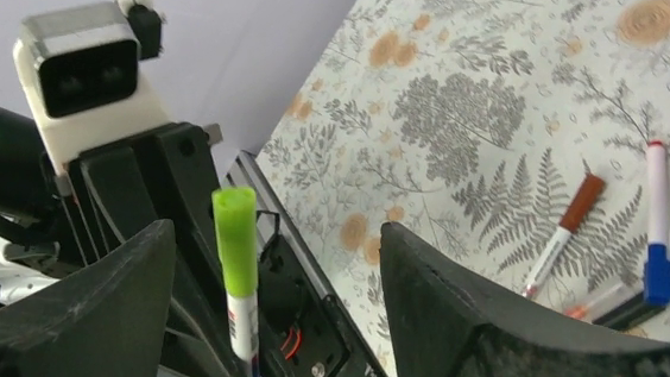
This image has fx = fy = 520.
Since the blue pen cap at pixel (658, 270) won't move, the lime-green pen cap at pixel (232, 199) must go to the right in the image to meet it.
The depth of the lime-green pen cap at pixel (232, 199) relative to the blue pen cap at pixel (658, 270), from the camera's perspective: closer.
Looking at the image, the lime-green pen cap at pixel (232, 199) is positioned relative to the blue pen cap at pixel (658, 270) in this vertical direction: up.
